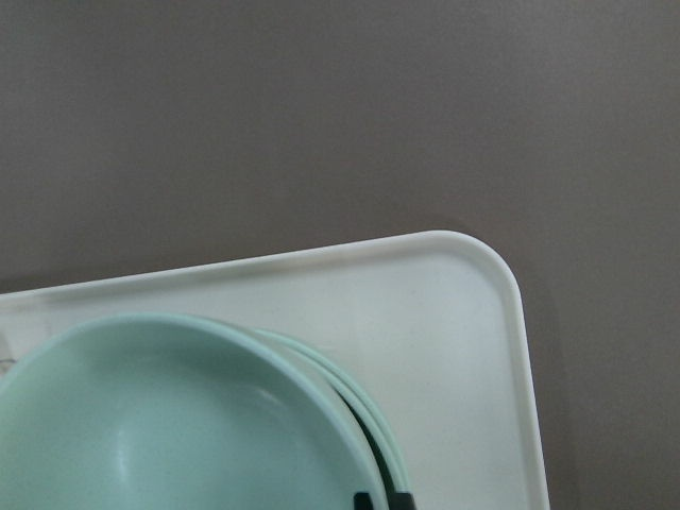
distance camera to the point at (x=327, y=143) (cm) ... 24
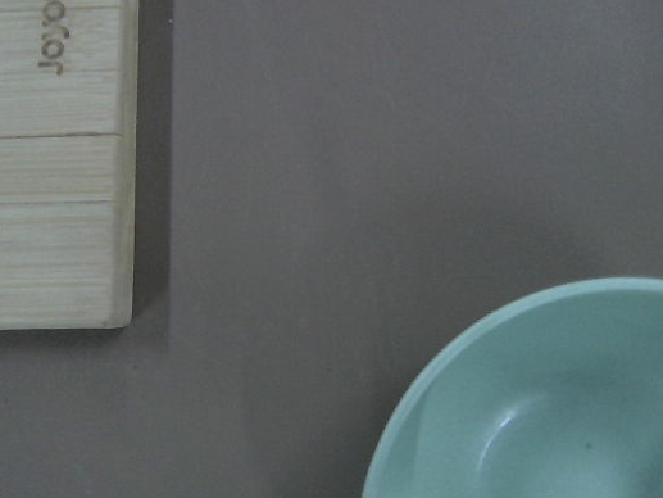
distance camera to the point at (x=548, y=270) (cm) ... 21
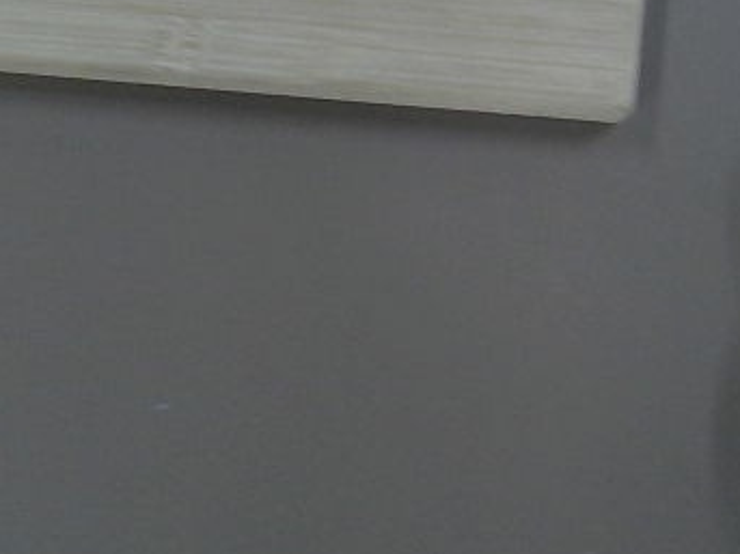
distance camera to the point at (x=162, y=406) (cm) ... 32
